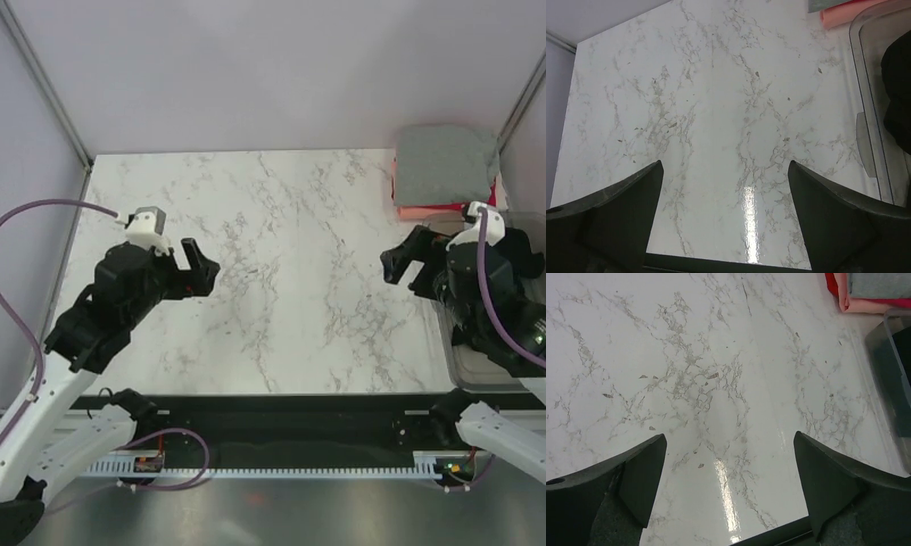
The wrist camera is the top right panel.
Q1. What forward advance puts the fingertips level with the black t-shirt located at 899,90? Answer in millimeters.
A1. Roughly 173mm.

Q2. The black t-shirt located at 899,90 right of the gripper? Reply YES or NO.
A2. YES

